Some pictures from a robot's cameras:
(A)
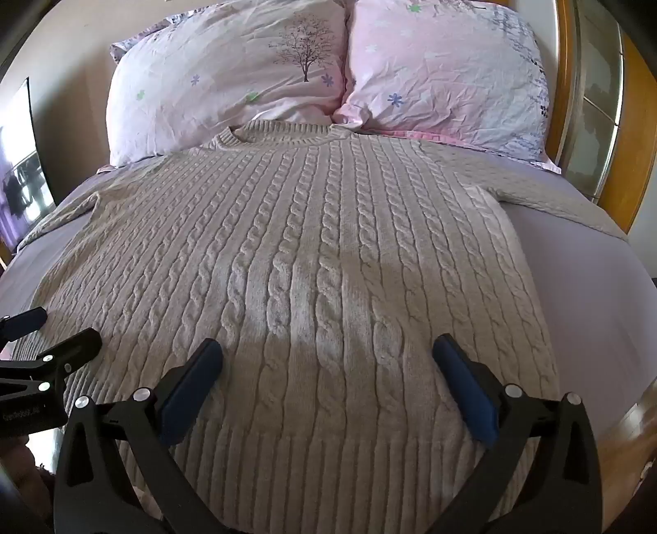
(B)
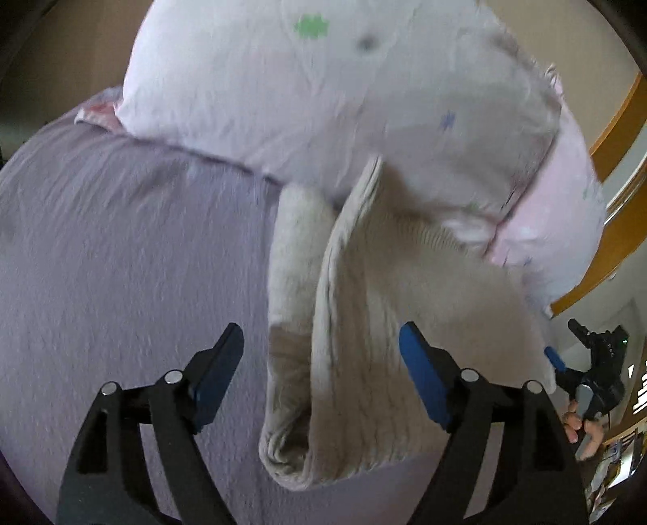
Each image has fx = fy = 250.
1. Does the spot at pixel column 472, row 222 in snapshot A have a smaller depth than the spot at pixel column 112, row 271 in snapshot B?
No.
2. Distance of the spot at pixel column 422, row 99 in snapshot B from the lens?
About 16.6 cm.
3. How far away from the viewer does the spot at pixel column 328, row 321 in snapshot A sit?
About 12.1 cm.
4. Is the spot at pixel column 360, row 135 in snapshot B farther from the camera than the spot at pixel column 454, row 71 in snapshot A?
No.
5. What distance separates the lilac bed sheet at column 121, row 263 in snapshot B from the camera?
About 10.5 cm.
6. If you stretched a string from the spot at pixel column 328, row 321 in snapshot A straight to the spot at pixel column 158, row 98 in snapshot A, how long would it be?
About 50.0 cm.
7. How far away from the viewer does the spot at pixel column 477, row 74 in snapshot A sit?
About 27.7 cm.
